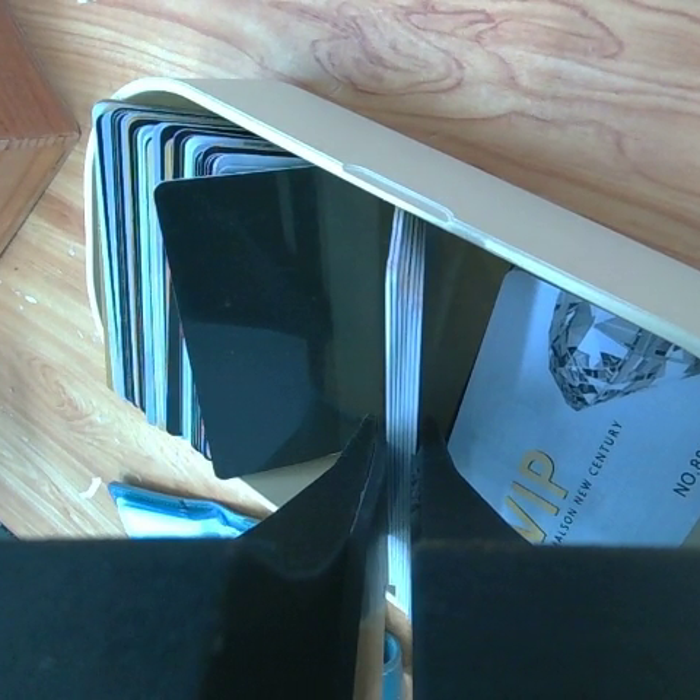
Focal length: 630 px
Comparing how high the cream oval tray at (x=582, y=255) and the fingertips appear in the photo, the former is higher.
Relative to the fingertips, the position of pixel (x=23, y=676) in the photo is lower.
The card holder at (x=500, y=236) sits 5.8 cm from the gripper's fingertips.
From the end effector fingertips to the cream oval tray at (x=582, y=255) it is 6.0 cm.
